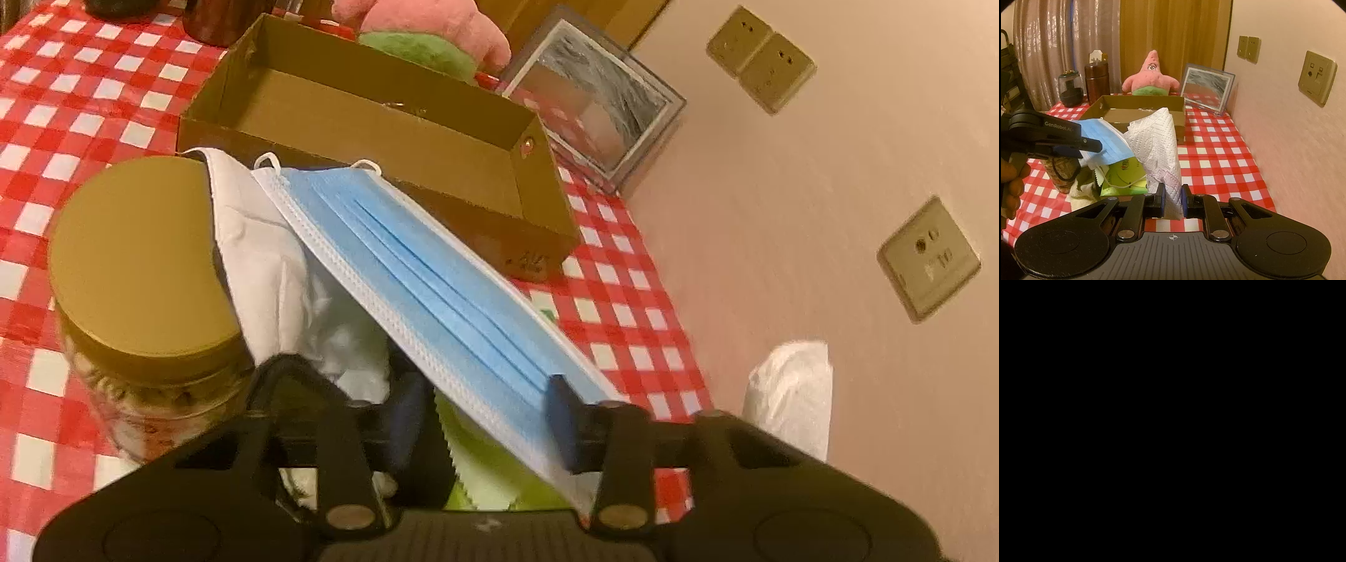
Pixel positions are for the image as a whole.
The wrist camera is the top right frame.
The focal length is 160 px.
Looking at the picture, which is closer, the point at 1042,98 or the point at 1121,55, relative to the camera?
the point at 1121,55

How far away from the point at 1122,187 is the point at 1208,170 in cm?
23.1

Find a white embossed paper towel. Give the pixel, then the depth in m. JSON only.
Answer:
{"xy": [1156, 140], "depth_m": 0.151}

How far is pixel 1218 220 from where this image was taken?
0.065 metres

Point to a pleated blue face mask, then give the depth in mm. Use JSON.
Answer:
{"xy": [1108, 140], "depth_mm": 262}

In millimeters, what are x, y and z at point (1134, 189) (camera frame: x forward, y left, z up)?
(245, 62, -64)

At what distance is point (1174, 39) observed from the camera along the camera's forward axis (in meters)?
0.612

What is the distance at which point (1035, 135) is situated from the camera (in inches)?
4.96

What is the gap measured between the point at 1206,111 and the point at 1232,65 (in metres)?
0.243

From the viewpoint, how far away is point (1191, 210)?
3.47 inches

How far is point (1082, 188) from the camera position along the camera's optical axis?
284mm

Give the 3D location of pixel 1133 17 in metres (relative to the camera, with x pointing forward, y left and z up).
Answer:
(0.527, 0.181, 0.593)

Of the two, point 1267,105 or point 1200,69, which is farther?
point 1200,69

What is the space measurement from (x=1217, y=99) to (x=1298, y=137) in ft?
1.280

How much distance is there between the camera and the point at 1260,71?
391 millimetres

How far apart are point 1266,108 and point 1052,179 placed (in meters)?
0.569

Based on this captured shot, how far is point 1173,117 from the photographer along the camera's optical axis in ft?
1.933

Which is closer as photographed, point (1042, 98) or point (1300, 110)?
point (1300, 110)

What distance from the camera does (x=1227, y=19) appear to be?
0.531 meters
